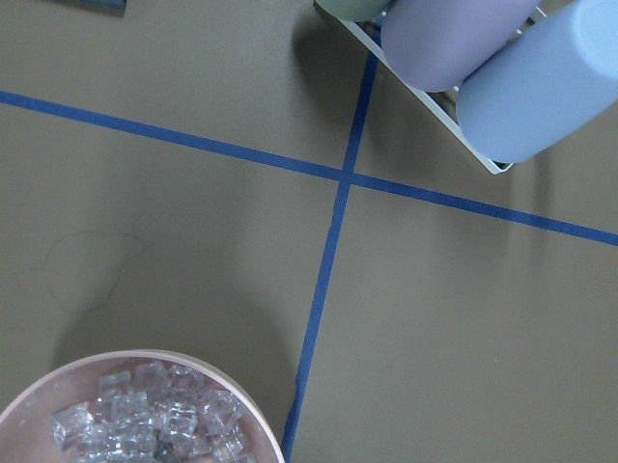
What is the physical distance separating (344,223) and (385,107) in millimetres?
108

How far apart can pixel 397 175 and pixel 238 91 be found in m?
0.156

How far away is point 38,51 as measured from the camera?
0.374 m

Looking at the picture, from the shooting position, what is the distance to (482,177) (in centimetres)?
39.6

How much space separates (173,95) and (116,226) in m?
0.121

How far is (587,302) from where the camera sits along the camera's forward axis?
0.399 m

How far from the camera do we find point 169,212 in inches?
14.84

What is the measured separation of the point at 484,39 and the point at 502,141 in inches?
2.88

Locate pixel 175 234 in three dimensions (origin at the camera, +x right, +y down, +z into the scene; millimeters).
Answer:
(-114, 4, 377)

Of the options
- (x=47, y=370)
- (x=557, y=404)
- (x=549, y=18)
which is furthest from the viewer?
(x=557, y=404)

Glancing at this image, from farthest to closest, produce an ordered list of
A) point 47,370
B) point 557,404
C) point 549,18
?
point 557,404, point 47,370, point 549,18

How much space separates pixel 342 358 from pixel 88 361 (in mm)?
199

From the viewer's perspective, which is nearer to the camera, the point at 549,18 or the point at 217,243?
the point at 549,18

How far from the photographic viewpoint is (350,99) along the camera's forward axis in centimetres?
39.0

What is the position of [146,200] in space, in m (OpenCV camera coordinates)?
(-0.138, -0.025, 0.376)

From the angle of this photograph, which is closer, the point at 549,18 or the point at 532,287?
the point at 549,18

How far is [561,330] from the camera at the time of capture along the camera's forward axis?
39.7 centimetres

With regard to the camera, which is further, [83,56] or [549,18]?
[83,56]

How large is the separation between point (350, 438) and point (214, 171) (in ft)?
0.840

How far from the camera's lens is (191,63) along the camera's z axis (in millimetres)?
382

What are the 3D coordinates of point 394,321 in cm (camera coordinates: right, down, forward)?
(7.3, 7.9, 38.7)

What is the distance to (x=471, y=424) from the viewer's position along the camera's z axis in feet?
1.275

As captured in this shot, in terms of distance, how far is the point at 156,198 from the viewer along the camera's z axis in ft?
1.236
